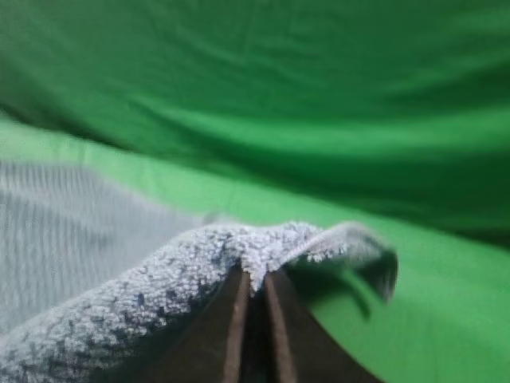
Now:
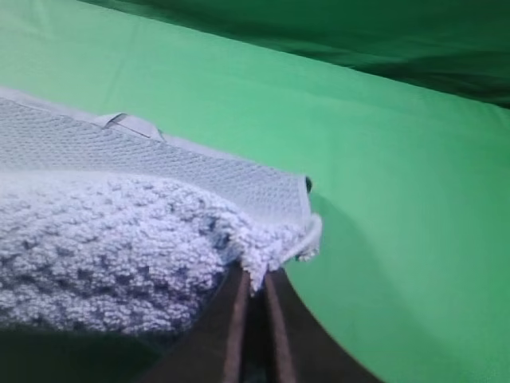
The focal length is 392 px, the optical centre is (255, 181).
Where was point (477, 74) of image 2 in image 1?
out of view
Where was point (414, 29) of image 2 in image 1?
out of view
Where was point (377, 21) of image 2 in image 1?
[497, 174]
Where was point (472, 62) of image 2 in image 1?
out of view
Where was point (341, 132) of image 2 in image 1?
[465, 299]
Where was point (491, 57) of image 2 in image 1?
out of view
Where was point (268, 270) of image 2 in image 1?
on the gripper
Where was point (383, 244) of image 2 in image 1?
out of view
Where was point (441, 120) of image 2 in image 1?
out of view
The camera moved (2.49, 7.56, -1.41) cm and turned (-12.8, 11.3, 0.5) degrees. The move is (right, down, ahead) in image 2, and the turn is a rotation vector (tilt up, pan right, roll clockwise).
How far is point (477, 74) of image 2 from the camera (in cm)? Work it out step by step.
Same point in image 1: out of view, so can't triangulate
Depth by eye ≈ 47.4 cm
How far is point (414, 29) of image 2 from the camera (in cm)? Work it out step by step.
Same point in image 1: out of view, so can't triangulate
Depth by eye ≈ 43.4 cm
